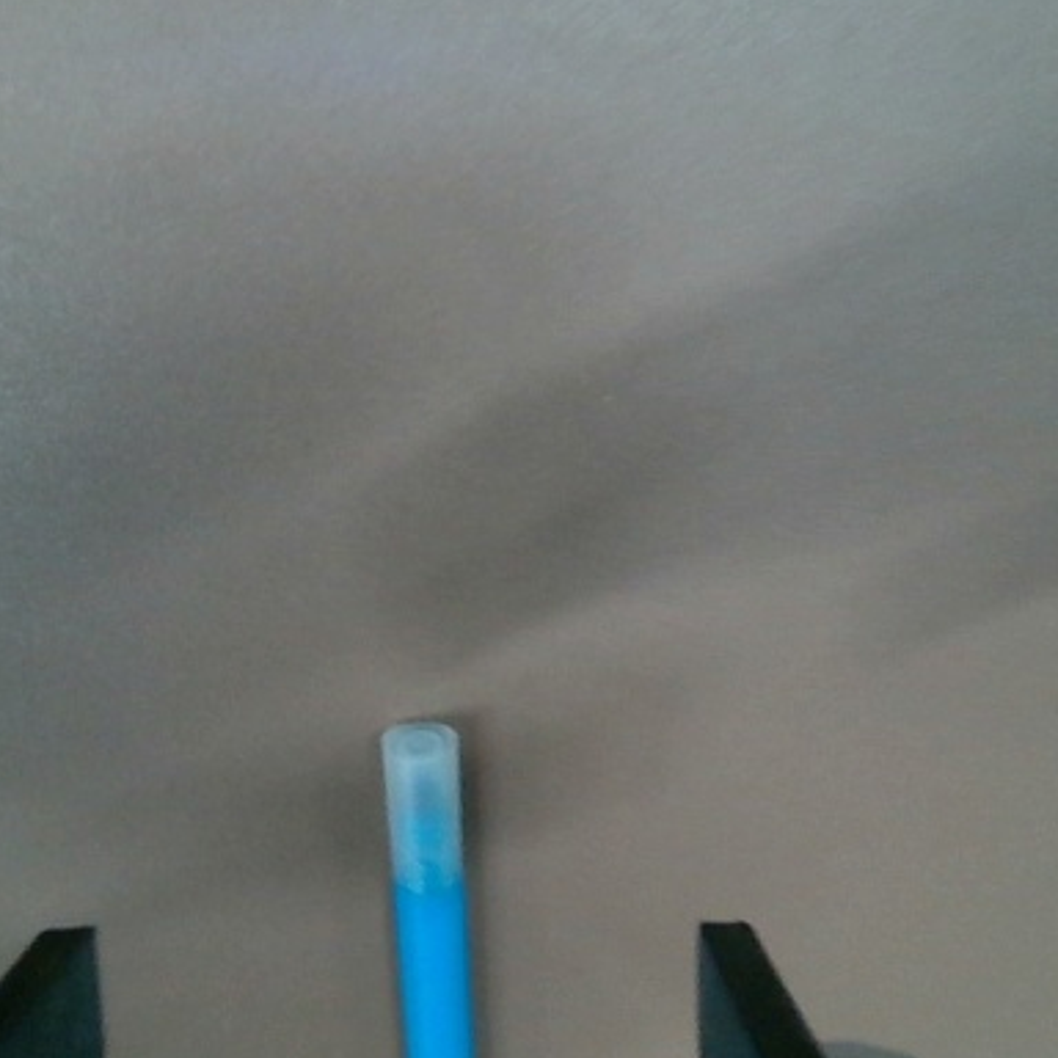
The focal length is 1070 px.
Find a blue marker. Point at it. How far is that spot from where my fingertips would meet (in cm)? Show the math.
Where the fingertips would meet: pixel (399, 949), depth ≈ 16.4 cm
Blue marker: pixel (433, 982), depth ≈ 23.9 cm
Ahead = object depth − fingertip depth = 23.9 − 16.4 = 7.5 cm
Right of the fingertips ≈ 0.3 cm
Down from the fingertips ≈ 3.5 cm
Total distance = √(ahead² + right² + down²) = √(7.5² + 0.3² + 3.5²) = 8.3 cm
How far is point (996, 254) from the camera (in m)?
0.189
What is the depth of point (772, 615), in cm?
21.8
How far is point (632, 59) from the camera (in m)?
0.175
